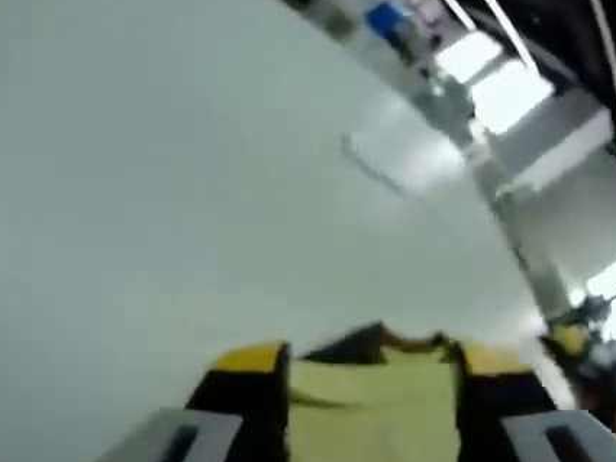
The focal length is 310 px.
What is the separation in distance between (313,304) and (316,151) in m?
0.22

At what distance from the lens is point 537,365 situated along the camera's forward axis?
0.50 metres

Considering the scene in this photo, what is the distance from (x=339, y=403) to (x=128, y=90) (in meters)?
0.33

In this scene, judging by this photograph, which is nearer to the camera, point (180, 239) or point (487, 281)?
point (180, 239)

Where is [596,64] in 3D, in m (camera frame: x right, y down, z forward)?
(3.574, -2.167, 2.178)

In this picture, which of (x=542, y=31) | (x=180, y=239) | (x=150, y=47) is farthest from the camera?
(x=542, y=31)

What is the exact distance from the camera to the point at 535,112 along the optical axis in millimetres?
3504

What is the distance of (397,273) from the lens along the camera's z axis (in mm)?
366

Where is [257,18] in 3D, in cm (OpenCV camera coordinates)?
(-13.1, -44.5, 54.0)

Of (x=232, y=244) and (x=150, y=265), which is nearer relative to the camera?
(x=150, y=265)

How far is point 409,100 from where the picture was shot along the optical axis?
7.632 feet

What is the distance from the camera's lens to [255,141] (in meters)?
0.33

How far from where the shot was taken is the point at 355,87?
2.263 ft

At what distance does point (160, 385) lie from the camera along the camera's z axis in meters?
0.15

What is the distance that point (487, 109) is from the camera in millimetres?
5269

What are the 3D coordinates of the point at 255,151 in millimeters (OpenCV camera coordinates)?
(-58, -84, 321)

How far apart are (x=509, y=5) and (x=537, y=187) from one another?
322.4 cm

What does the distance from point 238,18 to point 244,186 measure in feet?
1.37

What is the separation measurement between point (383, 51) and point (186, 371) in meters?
2.41

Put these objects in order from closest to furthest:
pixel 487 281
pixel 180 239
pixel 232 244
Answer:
pixel 180 239
pixel 232 244
pixel 487 281

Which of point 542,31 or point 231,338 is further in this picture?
point 542,31

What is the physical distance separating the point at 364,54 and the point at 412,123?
1528 millimetres

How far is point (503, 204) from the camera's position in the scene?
3.47 metres
